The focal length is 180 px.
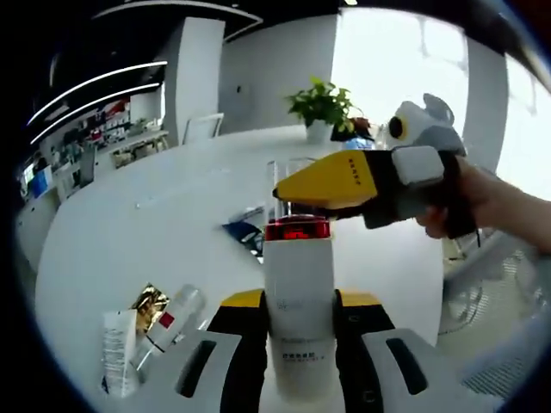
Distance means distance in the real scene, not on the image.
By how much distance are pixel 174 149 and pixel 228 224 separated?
0.79m

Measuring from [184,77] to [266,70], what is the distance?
1190mm

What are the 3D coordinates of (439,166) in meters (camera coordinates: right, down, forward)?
(0.083, -0.026, 0.077)

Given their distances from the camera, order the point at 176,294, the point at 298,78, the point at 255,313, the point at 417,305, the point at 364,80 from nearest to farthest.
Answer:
1. the point at 255,313
2. the point at 176,294
3. the point at 417,305
4. the point at 364,80
5. the point at 298,78

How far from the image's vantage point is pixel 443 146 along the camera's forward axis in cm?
10.2

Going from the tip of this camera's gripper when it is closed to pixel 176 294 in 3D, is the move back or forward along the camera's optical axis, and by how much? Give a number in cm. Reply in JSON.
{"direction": "forward", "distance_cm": 2.4}

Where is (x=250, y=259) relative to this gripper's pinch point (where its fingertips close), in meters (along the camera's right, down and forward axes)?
(-0.054, 0.014, 0.112)

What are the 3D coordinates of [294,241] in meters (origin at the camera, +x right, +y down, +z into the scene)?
(0.001, 0.015, 0.092)

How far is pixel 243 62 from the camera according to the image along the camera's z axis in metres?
2.14

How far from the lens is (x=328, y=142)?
950mm

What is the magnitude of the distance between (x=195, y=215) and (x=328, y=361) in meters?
0.32

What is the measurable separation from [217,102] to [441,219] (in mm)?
2966

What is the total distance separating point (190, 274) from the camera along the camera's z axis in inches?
7.95

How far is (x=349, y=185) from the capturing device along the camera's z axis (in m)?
0.08

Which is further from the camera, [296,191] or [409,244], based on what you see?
[409,244]

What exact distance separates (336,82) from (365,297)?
242.5 centimetres

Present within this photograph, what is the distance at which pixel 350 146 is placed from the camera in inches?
31.65

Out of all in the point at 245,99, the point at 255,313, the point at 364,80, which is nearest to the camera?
the point at 255,313

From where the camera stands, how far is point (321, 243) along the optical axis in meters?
0.09

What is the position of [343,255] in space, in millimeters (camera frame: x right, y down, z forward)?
(72, 62, 252)

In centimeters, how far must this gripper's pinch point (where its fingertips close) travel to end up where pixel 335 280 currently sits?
11.3

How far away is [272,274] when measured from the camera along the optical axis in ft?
0.29

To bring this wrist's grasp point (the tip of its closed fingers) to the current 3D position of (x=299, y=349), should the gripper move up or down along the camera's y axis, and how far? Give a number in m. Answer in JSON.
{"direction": "down", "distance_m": 0.020}

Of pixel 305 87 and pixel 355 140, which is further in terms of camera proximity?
pixel 305 87

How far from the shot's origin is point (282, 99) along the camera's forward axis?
223.0 centimetres

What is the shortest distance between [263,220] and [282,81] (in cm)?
256.8

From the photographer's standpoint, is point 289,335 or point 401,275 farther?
point 401,275
